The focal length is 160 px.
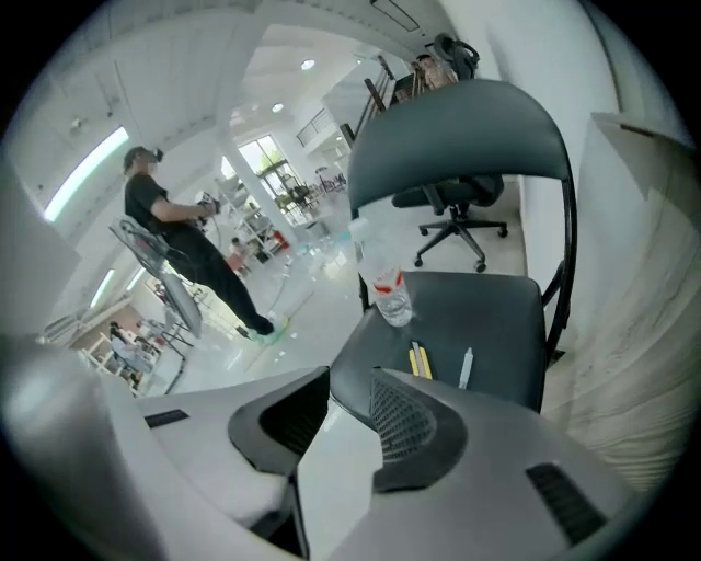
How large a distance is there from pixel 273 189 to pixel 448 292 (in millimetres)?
4692

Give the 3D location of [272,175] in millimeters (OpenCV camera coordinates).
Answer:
(-2024, -2809, 3546)

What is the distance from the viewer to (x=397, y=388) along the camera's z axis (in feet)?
0.24

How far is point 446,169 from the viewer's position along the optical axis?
0.777 ft

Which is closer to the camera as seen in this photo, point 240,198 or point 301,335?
point 301,335

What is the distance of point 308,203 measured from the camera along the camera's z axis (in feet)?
13.27

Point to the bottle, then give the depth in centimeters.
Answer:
[382,287], 27.3 centimeters

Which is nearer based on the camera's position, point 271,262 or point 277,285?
point 277,285

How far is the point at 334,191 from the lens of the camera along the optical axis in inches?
162.76

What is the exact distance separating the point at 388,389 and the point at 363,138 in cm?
44.6

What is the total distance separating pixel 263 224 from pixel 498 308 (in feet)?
12.26

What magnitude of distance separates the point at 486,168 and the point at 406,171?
147 mm

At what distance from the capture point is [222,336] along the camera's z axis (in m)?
1.71

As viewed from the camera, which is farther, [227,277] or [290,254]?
[290,254]

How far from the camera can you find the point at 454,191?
2.216 feet

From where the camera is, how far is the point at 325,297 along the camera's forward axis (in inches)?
53.82

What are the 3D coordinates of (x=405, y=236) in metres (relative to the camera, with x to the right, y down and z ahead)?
(0.483, -0.436, 1.388)

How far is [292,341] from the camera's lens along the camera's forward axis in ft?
3.81
